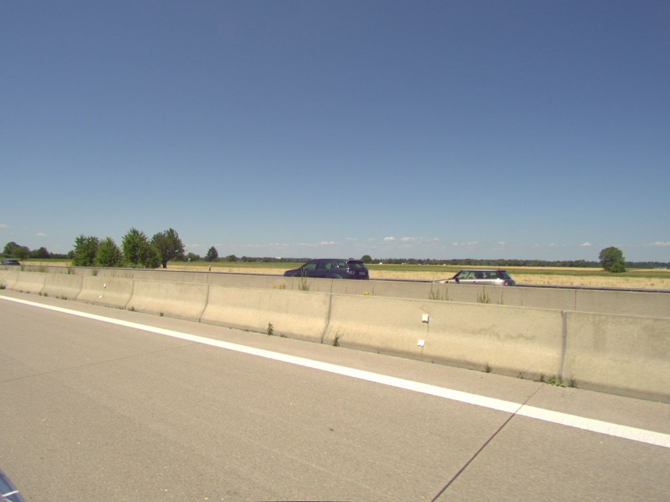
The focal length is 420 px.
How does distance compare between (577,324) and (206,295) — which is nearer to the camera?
(577,324)

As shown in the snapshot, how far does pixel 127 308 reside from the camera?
1112 cm

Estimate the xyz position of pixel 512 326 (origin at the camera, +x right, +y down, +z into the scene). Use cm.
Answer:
(223, 92, 544)

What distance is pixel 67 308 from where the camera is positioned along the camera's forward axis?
11.7 meters

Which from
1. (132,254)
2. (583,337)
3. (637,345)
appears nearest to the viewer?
(637,345)

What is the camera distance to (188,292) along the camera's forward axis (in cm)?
972

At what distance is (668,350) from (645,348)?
18cm

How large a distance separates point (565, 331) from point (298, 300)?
4197 millimetres

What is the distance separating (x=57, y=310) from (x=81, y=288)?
228cm

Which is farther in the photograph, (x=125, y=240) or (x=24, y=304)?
(x=125, y=240)

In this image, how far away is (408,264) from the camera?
1723 centimetres

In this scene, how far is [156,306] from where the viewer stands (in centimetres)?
1042

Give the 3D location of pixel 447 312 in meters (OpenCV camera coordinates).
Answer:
(1.57, 0.85, 6.00)

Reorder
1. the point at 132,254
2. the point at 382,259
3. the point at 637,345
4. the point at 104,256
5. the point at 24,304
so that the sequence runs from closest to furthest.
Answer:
the point at 637,345 → the point at 24,304 → the point at 382,259 → the point at 132,254 → the point at 104,256

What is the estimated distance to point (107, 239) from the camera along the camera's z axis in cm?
6348

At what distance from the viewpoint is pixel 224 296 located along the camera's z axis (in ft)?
29.2

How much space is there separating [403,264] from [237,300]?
31.2 ft

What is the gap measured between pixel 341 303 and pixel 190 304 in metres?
4.32

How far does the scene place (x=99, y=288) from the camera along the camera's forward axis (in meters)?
12.6

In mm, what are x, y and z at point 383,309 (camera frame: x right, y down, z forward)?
(740, 877, 6545)

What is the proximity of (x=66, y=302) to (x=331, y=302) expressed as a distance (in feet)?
35.7

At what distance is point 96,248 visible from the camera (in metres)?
67.8

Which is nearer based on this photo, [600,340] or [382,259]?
[600,340]
